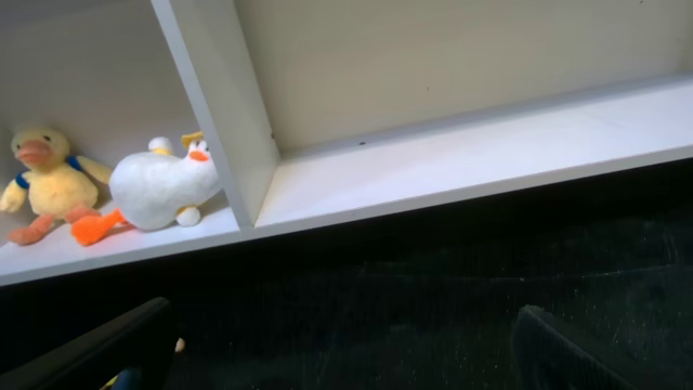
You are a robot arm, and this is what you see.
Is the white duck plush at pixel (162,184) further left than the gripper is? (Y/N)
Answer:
Y
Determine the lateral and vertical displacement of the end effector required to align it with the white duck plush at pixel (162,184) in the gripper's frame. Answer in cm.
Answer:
17.6 cm to the left / 7.3 cm down
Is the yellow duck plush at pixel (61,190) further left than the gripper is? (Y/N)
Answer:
Y
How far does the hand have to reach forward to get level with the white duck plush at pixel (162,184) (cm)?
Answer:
22.3 cm
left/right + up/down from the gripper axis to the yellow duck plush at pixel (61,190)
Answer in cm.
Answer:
33.1 cm to the left / 10.9 cm down
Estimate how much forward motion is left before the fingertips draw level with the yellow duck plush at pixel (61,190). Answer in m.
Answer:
0.281 m
